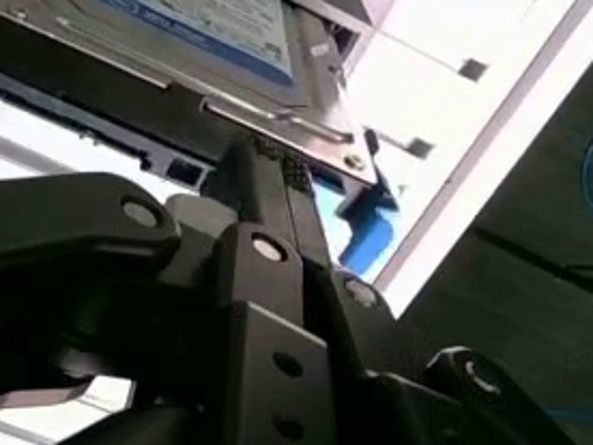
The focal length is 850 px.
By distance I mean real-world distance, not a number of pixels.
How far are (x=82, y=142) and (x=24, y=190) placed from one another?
0.27m

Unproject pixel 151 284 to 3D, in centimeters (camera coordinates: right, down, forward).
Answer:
(-1.9, 0.8, 11.1)

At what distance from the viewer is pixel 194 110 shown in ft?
0.64

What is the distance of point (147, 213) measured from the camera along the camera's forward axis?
0.382ft

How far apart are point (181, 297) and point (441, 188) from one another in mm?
295

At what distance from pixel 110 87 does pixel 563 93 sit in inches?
9.33

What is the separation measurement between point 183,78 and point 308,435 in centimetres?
12.4

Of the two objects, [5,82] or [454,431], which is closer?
[454,431]

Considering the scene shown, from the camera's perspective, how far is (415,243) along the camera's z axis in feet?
1.32

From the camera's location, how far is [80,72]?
7.33 inches

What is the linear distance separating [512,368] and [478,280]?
0.20m

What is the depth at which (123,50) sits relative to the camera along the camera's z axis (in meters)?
0.19

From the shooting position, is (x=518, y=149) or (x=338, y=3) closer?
(x=338, y=3)

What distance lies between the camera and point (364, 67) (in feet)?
1.16

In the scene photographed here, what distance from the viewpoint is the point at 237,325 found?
9.7cm

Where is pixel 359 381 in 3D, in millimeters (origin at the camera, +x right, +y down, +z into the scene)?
(8, 20, 108)

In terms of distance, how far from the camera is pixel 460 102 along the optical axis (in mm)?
367

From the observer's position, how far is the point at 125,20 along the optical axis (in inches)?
8.09

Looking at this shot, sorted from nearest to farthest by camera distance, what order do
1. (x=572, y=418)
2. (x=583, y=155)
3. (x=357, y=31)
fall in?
(x=357, y=31), (x=583, y=155), (x=572, y=418)

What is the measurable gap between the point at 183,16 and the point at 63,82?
0.05 meters

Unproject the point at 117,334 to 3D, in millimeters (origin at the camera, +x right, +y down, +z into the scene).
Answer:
(-24, 15, 110)

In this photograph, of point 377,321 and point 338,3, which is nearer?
point 377,321

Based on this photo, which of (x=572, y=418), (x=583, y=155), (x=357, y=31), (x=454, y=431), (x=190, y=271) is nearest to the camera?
(x=454, y=431)
